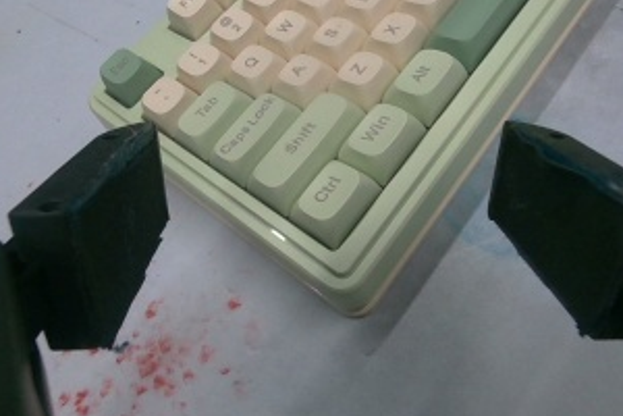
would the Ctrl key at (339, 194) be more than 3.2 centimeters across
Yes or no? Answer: No
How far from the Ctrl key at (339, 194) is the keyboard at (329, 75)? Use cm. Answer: Roughly 4.7 centimeters in a straight line.
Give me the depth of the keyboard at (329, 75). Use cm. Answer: Roughly 15.2 centimeters from the viewpoint.
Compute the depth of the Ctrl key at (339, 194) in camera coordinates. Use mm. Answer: Roughly 125 millimeters from the viewpoint.
